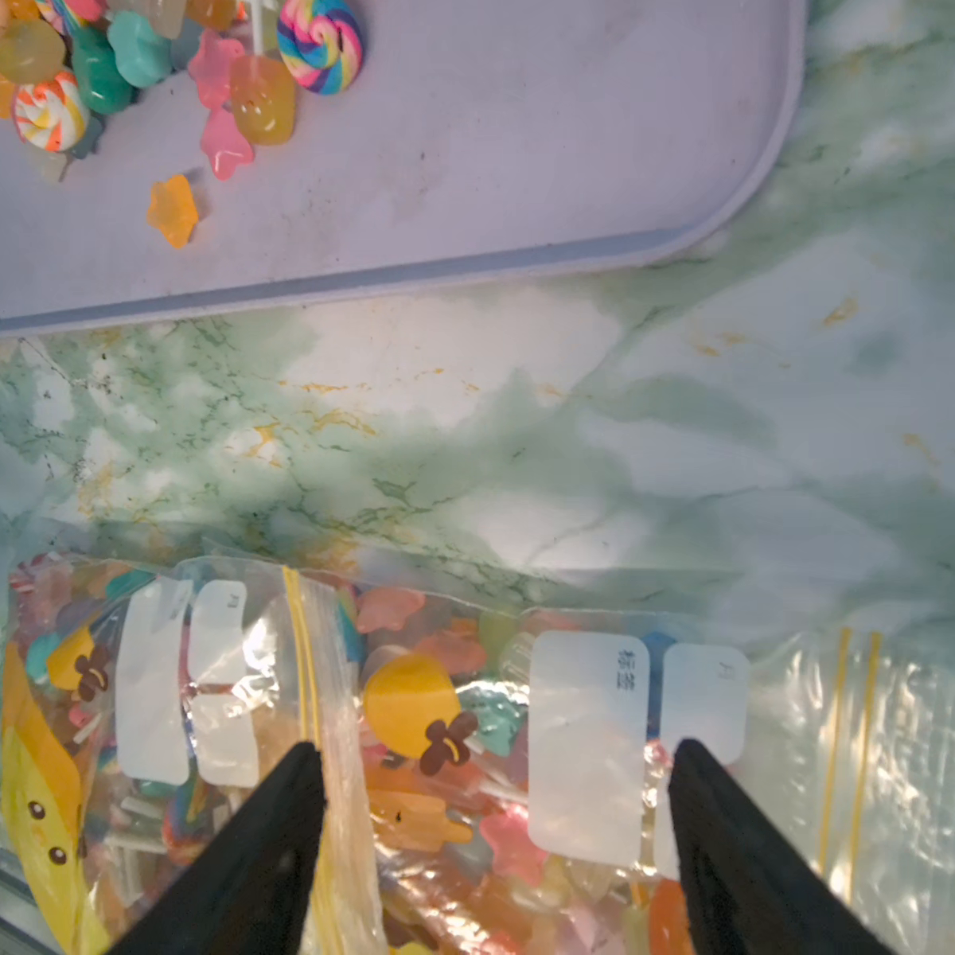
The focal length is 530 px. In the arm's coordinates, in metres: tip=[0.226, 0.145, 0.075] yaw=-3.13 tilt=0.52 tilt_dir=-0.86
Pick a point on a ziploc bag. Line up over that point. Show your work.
Ziploc bag: pixel (528, 718)
Where the gripper would land: (542, 670)
Offset right in the picture ≈ -0.003 m
Offset up in the picture ≈ -0.012 m
Picture right, in the arm's axes = (cos(yaw), sin(yaw)) = (cos(-3.13), sin(-3.13)) = (-1.000, -0.012)
Picture up, in the arm's axes = (-sin(yaw), cos(yaw)) = (0.012, -1.000)
Move = offset right · picture right + offset up · picture up = -0.003 · (-1.000, -0.012) + (-0.012) · (0.012, -1.000) = (0.003, 0.012) m
Target = tip + move = (0.226, 0.145) + (0.003, 0.012) = (0.229, 0.157) m
Length of the move = √(0.003² + 0.012²) = 0.012 m
Already lined up (within 0.02 m)? 0.012 < 0.02, so yes
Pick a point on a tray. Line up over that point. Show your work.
Tray: pixel (544, 137)
Where the gripper would land: (542, 670)
Offset right in the picture ≈ -0.005 m
Offset up in the picture ≈ 0.130 m
Picture right, in the arm's axes = (cos(yaw), sin(yaw)) = (cos(-3.13), sin(-3.13)) = (-1.000, -0.012)
Picture up, in the arm's axes = (-sin(yaw), cos(yaw)) = (0.012, -1.000)
Move = offset right · picture right + offset up · picture up = -0.005 · (-1.000, -0.012) + 0.130 · (0.012, -1.000) = (0.007, -0.130) m
Target = tip + move = (0.226, 0.145) + (0.007, -0.130) = (0.233, 0.015) m
Length of the move = √(0.007² + (-0.130)²) = 0.130 m
Already lined up (within 0.02 m)? 0.130 ≥ 0.02, so no
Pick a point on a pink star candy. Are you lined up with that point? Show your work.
Pink star candy: pixel (518, 857)
Where the gripper would land: (542, 670)
Offset right in the picture ≈ -0.009 m
Offset up in the picture ≈ -0.055 m
Picture right, in the arm's axes = (cos(yaw), sin(yaw)) = (cos(-3.13), sin(-3.13)) = (-1.000, -0.012)
Picture up, in the arm's axes = (-sin(yaw), cos(yaw)) = (0.012, -1.000)
Move = offset right · picture right + offset up · picture up = -0.009 · (-1.000, -0.012) + (-0.055) · (0.012, -1.000) = (0.008, 0.055) m
Target = tip + move = (0.226, 0.145) + (0.008, 0.055) = (0.234, 0.200) m
Length of the move = √(0.008² + 0.055²) = 0.056 m
Lined up (within 0.02 m)? 0.056 ≥ 0.02, so no
